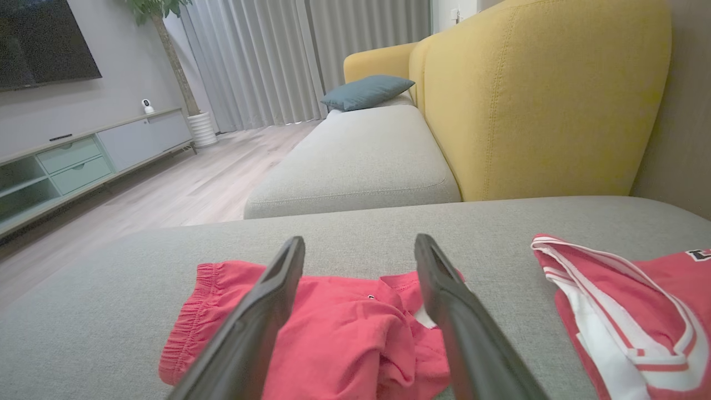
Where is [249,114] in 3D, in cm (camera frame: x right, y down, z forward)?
(-148.1, -150.3, 378.9)

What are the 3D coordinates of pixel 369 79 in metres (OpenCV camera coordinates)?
(0.086, -0.933, 1.776)

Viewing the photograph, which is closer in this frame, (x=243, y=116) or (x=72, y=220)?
(x=72, y=220)

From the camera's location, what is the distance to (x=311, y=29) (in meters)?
3.203

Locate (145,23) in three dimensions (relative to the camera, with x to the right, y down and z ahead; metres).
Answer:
(-2.206, -2.085, 2.732)

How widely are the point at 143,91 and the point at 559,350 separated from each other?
3.719 metres

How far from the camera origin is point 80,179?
6.088 ft

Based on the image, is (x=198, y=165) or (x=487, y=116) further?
(x=198, y=165)

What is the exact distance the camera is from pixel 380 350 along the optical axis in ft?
0.551

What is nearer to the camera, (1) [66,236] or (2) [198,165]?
(1) [66,236]

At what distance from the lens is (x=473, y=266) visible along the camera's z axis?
0.306 metres

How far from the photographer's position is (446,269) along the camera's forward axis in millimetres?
92

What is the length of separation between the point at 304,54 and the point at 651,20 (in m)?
3.595

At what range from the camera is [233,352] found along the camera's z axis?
0.062 meters

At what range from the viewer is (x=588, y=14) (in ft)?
1.280

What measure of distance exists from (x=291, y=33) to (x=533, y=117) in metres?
3.622

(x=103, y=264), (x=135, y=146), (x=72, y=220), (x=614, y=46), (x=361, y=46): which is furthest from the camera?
(x=361, y=46)

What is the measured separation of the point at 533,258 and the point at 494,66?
349 millimetres

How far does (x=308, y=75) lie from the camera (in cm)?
344.2

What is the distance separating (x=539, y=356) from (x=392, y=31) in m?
3.729

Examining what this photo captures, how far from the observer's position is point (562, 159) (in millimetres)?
491

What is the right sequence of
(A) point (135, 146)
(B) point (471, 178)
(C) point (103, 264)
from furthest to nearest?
(A) point (135, 146) > (B) point (471, 178) > (C) point (103, 264)

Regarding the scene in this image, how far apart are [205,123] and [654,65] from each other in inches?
143.82
